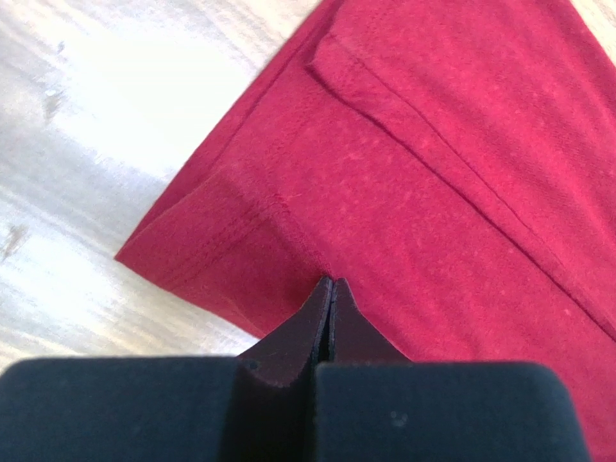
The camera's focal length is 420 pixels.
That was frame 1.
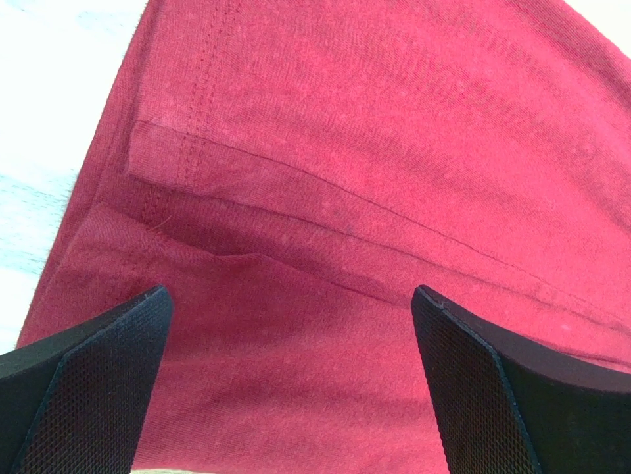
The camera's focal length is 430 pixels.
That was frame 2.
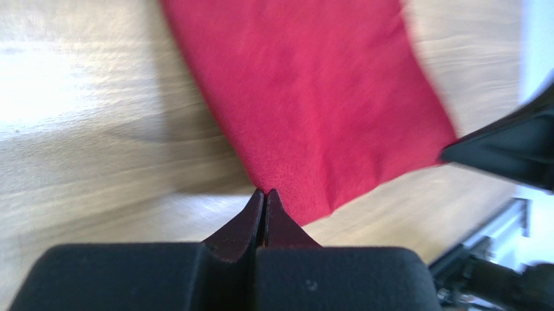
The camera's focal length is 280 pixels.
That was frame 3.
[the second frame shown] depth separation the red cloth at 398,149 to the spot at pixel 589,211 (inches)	1.7
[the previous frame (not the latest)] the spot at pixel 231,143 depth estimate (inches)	6.5
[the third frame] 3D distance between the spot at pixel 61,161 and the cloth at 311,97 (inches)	7.4
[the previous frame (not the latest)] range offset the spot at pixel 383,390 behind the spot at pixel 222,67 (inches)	1.7
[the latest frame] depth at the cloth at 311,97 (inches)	9.9
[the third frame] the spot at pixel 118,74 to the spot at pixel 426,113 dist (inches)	11.0
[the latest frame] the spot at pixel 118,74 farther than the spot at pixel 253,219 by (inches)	2.9
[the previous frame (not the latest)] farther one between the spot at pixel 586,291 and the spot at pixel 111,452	spot at pixel 586,291
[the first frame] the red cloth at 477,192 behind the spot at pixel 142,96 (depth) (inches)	1.8
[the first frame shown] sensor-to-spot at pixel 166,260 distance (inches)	8.1
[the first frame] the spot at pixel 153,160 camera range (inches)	7.9
